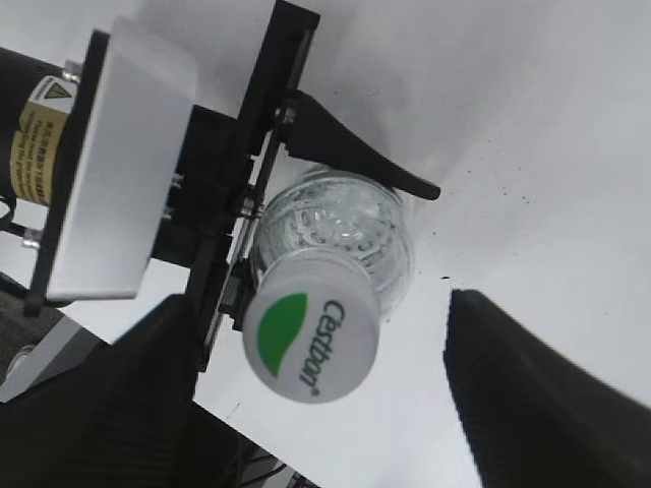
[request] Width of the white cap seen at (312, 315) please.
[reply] Best guess: 1.2in.
